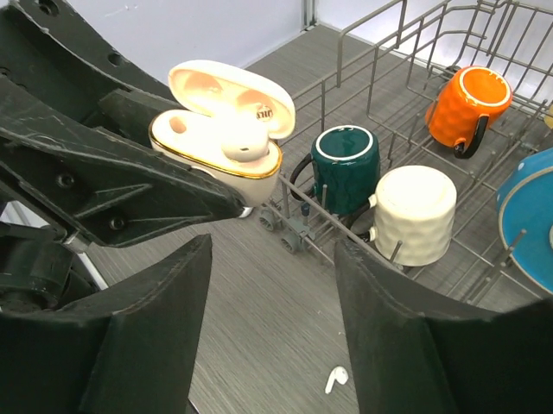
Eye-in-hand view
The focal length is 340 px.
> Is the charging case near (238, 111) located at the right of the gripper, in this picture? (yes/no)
No
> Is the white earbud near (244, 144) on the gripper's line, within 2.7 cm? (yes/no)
No
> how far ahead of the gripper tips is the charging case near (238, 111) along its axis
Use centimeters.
About 3.1 cm
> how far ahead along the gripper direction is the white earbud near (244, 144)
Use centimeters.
About 1.1 cm
